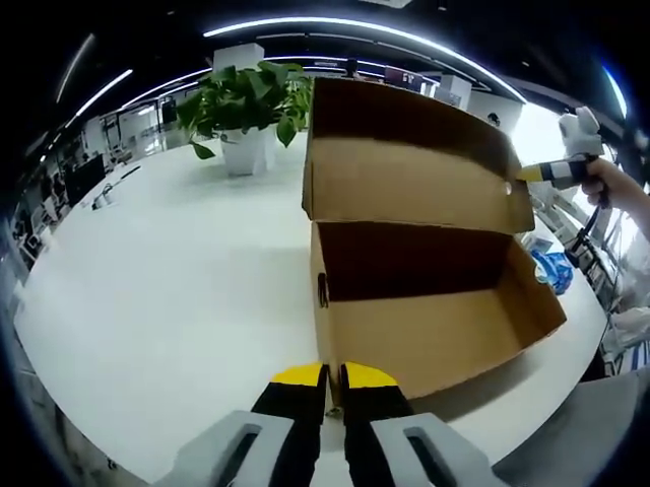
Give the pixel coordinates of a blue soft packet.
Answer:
(555, 270)

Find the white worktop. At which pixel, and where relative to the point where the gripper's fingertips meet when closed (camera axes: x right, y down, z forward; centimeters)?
(164, 283), offset (-23.7, -2.4, 10.5)

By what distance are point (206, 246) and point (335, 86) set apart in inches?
11.11

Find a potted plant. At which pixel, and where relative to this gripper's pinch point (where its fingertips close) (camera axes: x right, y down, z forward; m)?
[248,108], offset (-0.167, -0.359, 0.187)

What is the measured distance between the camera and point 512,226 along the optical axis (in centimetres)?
24.1

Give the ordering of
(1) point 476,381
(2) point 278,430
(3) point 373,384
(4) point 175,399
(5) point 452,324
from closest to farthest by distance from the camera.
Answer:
(2) point 278,430, (3) point 373,384, (4) point 175,399, (1) point 476,381, (5) point 452,324

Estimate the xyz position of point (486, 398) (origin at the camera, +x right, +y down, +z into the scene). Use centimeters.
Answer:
(17.4, 15.3, 16.3)

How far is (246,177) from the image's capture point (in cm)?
46.8

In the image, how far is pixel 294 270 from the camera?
0.272 meters

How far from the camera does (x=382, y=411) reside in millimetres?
64

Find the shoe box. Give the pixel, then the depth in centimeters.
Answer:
(426, 304), 23.2 centimeters

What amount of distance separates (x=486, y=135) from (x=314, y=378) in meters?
0.347

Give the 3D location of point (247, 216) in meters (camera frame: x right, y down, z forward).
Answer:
(-0.154, -0.085, 0.349)

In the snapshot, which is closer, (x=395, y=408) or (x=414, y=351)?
(x=395, y=408)

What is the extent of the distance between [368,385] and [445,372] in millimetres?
144

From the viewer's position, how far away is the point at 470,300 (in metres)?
0.238

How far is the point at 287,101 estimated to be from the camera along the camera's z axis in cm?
38.1

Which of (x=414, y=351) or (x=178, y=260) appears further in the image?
(x=178, y=260)

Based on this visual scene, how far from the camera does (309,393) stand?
78mm

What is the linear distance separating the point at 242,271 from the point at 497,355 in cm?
33.9

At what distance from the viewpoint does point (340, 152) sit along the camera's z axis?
207 millimetres
